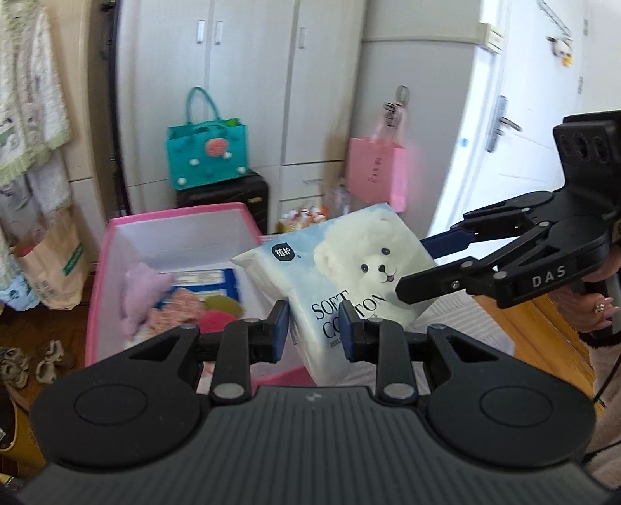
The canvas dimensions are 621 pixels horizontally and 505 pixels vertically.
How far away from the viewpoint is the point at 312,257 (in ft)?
0.585

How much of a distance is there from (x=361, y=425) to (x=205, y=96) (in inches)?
44.01

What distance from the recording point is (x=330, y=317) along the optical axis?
0.511 ft

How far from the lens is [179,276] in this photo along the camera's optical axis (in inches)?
15.19

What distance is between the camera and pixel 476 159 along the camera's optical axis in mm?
857

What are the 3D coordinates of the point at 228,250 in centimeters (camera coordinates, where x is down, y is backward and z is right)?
(1.6, -43.5, -13.0)

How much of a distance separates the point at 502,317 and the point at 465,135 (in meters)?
1.037

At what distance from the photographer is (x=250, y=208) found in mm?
1043

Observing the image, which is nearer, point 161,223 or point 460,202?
point 161,223

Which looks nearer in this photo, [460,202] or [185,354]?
[185,354]

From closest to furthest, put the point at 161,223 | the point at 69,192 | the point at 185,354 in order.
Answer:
the point at 185,354 → the point at 161,223 → the point at 69,192

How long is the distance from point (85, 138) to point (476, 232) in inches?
49.67

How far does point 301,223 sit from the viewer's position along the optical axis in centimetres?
138.9

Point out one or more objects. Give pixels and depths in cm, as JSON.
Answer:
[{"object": "teal bag", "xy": [206, 152], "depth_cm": 87.5}, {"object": "lilac plush", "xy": [142, 295], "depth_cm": 30.0}, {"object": "pink paper bag", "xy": [377, 171], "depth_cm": 108.3}, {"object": "black suitcase", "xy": [229, 194], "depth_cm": 96.9}, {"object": "pink storage box", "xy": [116, 233], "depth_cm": 33.4}, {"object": "soft-cotton tissue pack", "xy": [349, 272], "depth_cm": 18.2}]

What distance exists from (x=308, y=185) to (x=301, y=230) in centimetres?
122.8

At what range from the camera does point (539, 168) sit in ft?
3.328

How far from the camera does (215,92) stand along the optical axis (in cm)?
93.9

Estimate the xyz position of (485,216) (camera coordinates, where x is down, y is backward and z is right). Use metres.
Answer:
(-0.019, -0.200, 0.137)
